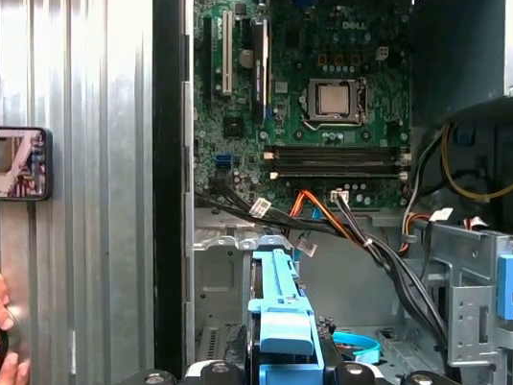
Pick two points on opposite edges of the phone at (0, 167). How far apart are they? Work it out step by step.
Real size ≈ 7.8 cm
Opposite edges: (0, 127), (0, 200)
Size in pixels = 200 - 127 = 73 px
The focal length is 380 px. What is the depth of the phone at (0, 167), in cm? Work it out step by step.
Distance = focal length * real size / size in pixels = 380 * 7.8 / 73 = 40.6 cm
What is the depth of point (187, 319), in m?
0.263
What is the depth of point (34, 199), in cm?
40.4
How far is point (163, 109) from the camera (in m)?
0.251
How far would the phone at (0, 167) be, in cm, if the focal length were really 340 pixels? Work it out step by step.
Distance = focal length * real size / size in pixels = 340 * 7.8 / 73 = 36.3 cm
